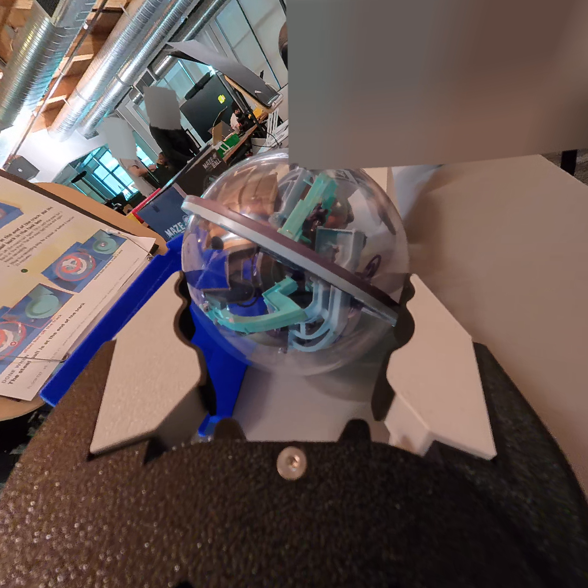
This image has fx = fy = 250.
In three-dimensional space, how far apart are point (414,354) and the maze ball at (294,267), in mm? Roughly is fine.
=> about 61 millimetres
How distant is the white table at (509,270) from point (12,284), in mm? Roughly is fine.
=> about 550 millimetres
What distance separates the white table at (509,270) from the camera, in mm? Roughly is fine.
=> about 184 millimetres
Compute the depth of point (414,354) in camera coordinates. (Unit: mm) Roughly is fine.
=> about 80 millimetres
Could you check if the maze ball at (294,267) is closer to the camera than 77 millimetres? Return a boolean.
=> false
